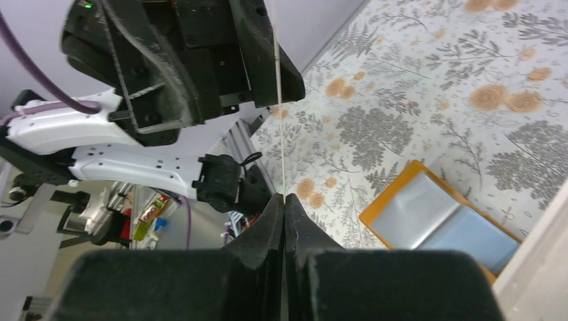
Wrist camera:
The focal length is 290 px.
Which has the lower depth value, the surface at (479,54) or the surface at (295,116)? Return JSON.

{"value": "surface at (479,54)"}

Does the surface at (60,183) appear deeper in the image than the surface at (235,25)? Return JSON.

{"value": true}

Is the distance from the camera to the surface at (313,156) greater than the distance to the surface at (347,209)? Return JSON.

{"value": true}

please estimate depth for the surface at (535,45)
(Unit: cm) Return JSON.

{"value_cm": 35.9}

